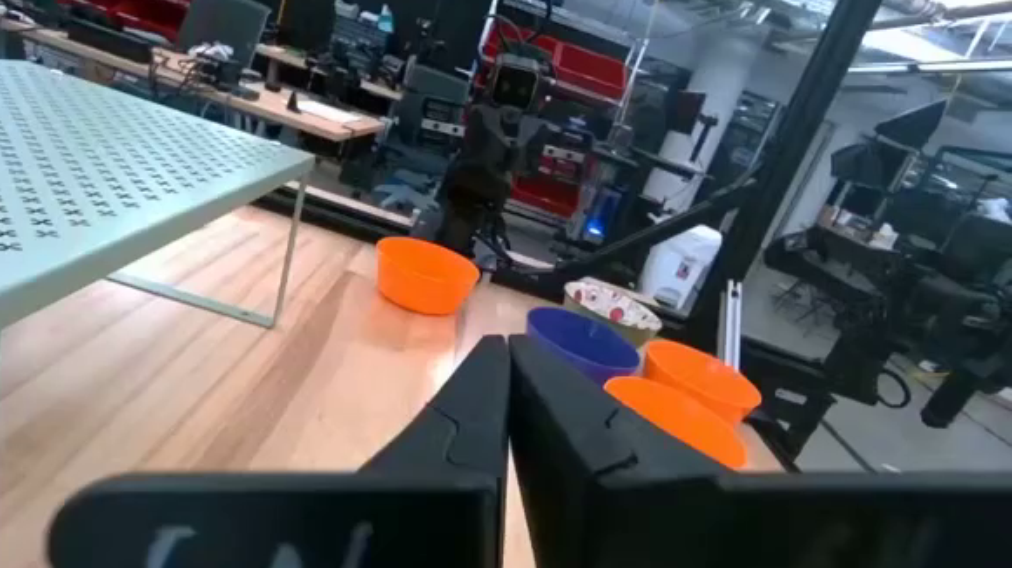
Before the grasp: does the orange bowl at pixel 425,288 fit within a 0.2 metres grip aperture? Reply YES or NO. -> YES
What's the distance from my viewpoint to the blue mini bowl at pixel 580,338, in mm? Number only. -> 620
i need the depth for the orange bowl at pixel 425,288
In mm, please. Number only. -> 596
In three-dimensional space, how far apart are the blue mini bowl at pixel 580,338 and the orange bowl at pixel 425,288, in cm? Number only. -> 18
